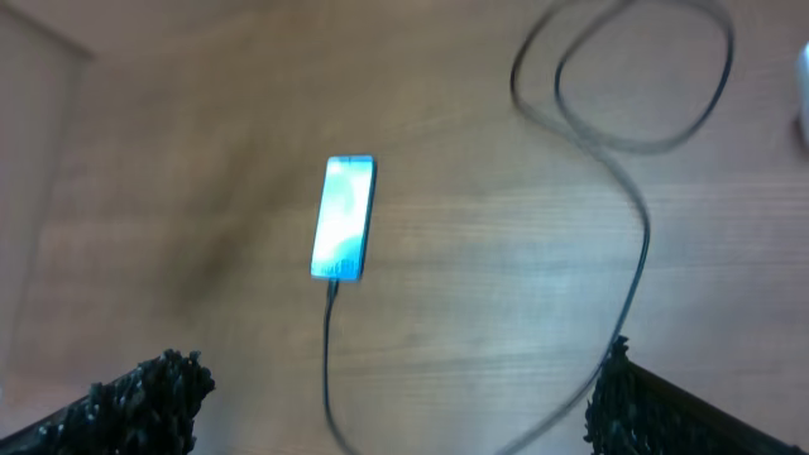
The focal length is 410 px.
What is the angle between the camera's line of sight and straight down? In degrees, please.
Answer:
~27 deg
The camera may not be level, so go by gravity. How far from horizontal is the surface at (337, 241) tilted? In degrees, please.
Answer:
~1 deg
